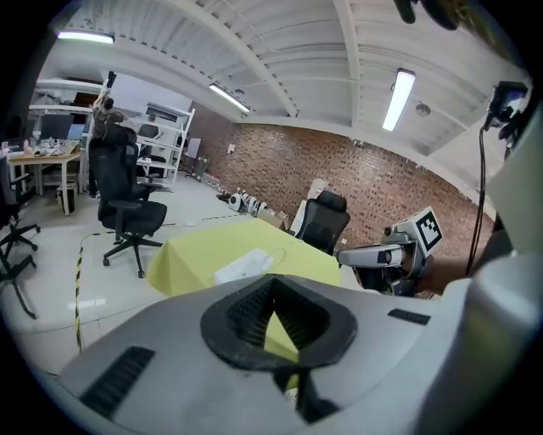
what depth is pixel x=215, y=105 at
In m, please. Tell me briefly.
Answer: It's roughly 2.78 m from the lens.
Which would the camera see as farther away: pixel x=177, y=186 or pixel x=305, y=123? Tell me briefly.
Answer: That's pixel x=177, y=186.
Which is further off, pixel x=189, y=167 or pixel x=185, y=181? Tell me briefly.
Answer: Looks like pixel x=189, y=167.
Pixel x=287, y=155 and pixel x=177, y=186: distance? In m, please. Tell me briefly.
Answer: My estimate is 3.03 m.
